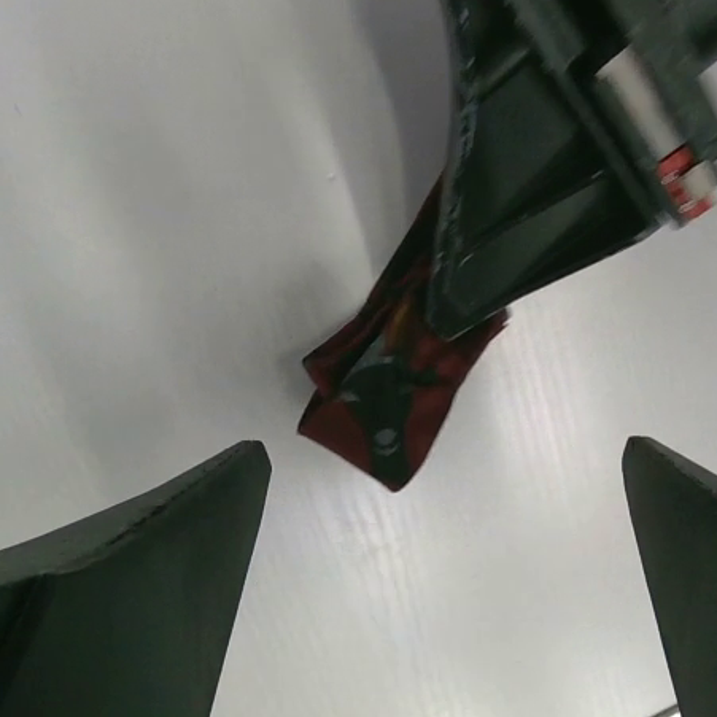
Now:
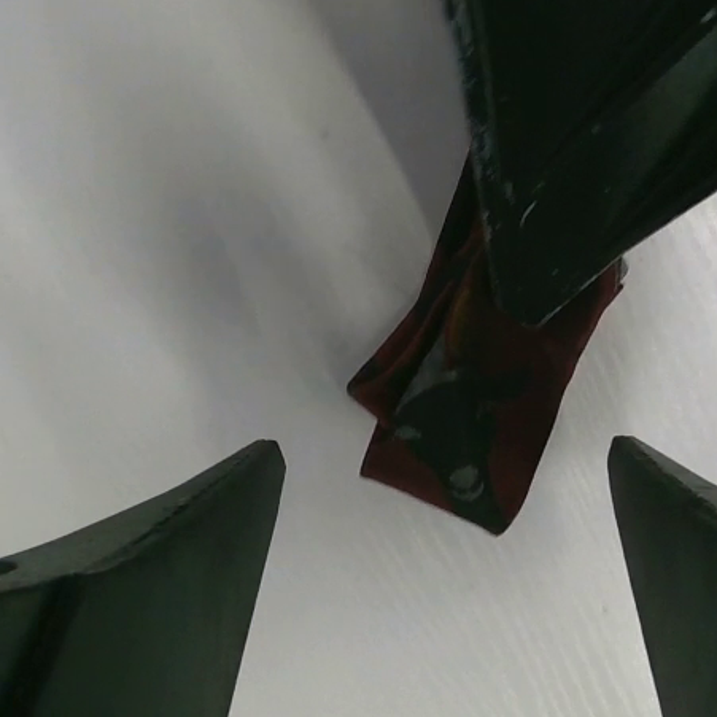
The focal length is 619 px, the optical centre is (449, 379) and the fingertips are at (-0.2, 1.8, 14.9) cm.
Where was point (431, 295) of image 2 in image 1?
[375, 306]
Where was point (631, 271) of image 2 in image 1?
[510, 317]
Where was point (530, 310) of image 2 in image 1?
[450, 326]
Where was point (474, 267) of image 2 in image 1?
[411, 292]
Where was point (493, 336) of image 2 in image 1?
[414, 342]
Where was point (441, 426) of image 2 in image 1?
[375, 396]
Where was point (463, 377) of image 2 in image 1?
[395, 364]
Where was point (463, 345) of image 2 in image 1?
[398, 343]
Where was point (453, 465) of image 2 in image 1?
[380, 426]
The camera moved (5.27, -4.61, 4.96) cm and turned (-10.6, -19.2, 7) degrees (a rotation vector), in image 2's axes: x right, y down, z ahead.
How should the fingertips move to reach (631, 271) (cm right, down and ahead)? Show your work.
In image 1: (510, 317)
Lens distortion: small
Without the rotation = (510, 317) rotated by (10.6, 19.2, -7) degrees = (725, 163)
Disparity in y = 163 − 271 = -108 px
Pixels from centre = 163 − 379 = -216 px
Depth = (focal length × move down − pixels from centre × move ahead) ÷ disparity = (619 × (-4.61) − (-216) × 4.96) ÷ (-108) = (-2853.59 − (-1071.36)) ÷ (-108) = -1782.23 ÷ (-108) = 16.5 cm
Right of the camera = (x − centre x) × depth ÷ focal length = (631 − 449) × 16.5 ÷ 619 = 4.9 cm
Down from the camera = (y − centre y) × depth ÷ focal length = (271 − 379) × 16.5 ÷ 619 = -2.9 cm
Offset = (right, down, depth) − fingertips = (4.9, -2.9, 16.5) − (-0.2, 1.8, 14.9) = (5.1, -4.7, 1.6) cm
Between the fingers? no
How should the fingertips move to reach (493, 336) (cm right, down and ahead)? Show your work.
In image 1: (414, 342)
Lens distortion: small
Without the rotation = (414, 342) rotated by (10.6, 19.2, -7) degrees = (616, 212)
Disparity in y = 212 − 336 = -124 px
Pixels from centre = 212 − 379 = -167 px
Depth = (focal length × move down − pixels from centre × move ahead) ÷ disparity = (619 × (-4.61) − (-167) × 4.96) ÷ (-124) = (-2853.59 − (-828.32)) ÷ (-124) = -2025.27 ÷ (-124) = 16.3 cm
Right of the camera = (x − centre x) × depth ÷ focal length = (493 − 449) × 16.3 ÷ 619 = 1.2 cm
Down from the camera = (y − centre y) × depth ÷ focal length = (336 − 379) × 16.3 ÷ 619 = -1.1 cm
Offset = (right, down, depth) − fingertips = (1.2, -1.1, 16.3) − (-0.2, 1.8, 14.9) = (1.4, -2.9, 1.4) cm
Between the fingers? no
